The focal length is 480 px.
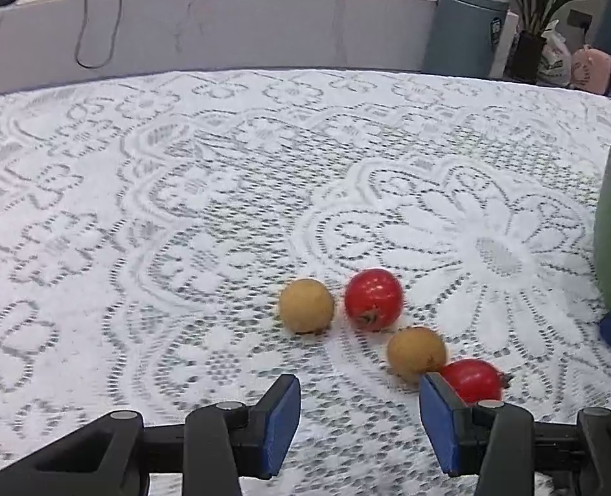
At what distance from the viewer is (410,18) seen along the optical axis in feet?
5.36

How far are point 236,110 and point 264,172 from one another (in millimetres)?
109

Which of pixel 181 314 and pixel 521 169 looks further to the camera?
pixel 521 169

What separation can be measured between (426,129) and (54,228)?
0.32 m

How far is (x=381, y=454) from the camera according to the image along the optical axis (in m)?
0.19

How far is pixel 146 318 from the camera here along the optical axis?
0.23 metres

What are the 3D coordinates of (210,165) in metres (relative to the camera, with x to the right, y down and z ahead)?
(-0.070, -0.060, 0.346)

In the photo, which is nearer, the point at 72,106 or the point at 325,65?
the point at 72,106

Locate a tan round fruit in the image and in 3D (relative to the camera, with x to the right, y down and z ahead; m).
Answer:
[305, 304], at (0.000, 0.026, 0.223)

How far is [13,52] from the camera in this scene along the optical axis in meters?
1.34

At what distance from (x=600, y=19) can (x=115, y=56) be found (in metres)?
2.32

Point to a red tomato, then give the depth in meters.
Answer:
(374,299), 0.227 meters

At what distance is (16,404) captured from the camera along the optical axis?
186 millimetres

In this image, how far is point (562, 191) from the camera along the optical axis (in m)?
0.37

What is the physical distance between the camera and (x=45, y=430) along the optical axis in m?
0.18

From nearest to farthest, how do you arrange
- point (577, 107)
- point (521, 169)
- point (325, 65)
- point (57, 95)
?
1. point (521, 169)
2. point (57, 95)
3. point (577, 107)
4. point (325, 65)

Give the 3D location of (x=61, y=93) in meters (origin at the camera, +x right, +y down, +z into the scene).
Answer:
(-0.257, -0.161, 0.440)

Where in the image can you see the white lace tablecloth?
(96, 225)

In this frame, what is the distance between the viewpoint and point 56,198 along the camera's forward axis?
0.994 ft

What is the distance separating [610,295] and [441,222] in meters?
0.12
